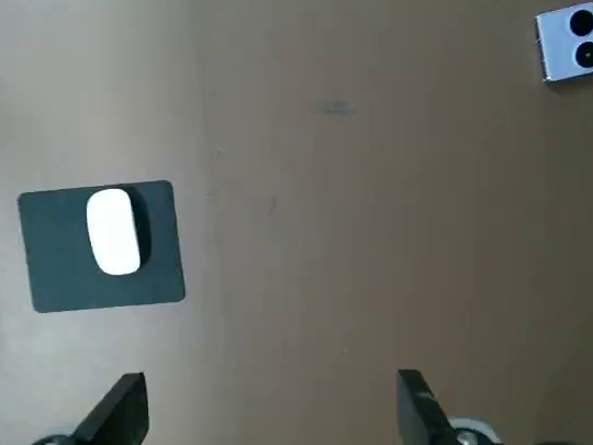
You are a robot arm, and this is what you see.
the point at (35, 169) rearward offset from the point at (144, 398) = 0.424 meters
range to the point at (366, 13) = 0.546 meters
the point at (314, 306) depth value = 0.577 meters
